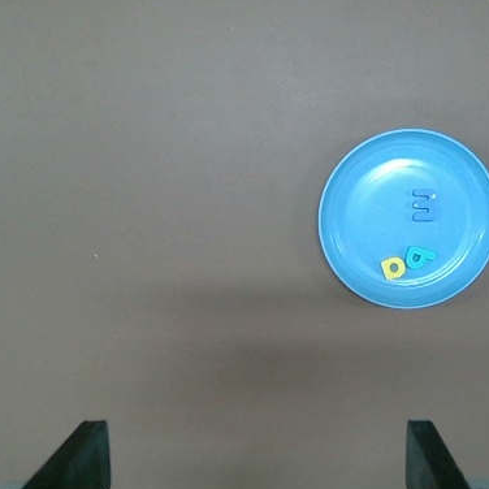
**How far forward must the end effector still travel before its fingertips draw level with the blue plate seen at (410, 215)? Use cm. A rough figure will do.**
41

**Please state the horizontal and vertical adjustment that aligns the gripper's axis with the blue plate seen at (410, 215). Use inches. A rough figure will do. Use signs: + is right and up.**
6, 2

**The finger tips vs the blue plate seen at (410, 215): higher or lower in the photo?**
lower

